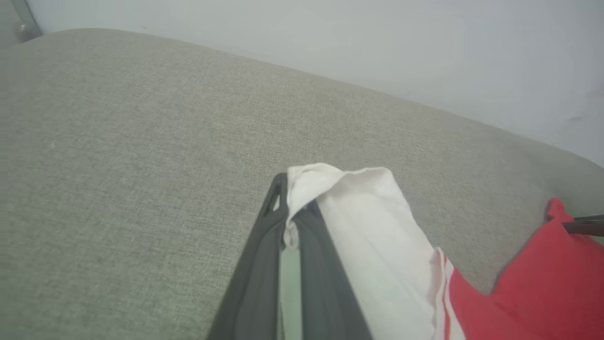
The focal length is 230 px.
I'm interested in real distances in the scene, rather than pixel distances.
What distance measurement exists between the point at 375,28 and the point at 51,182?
54.3cm

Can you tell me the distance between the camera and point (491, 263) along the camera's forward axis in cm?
18.6

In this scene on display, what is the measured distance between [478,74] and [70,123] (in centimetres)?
70.9

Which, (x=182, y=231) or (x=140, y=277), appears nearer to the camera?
(x=140, y=277)

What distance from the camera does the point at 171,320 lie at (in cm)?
11.9

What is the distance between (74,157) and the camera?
0.548ft

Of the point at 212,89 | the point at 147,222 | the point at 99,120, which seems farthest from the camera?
the point at 212,89

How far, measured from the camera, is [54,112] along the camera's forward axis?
0.634ft

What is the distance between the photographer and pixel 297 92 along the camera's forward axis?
0.31 metres

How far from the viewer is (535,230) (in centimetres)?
22.5

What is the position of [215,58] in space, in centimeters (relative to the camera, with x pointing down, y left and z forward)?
(-15.0, 12.3, 33.4)

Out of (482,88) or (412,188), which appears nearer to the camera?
(412,188)

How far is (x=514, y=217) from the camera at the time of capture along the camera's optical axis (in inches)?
9.02

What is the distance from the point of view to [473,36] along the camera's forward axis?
1.538 feet

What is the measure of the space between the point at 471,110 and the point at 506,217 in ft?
1.53

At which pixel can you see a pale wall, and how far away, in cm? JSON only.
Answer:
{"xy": [377, 43], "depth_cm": 49.5}

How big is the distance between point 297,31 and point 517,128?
63.8 cm

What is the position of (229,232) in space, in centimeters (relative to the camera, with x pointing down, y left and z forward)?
(4.8, 4.8, 15.6)
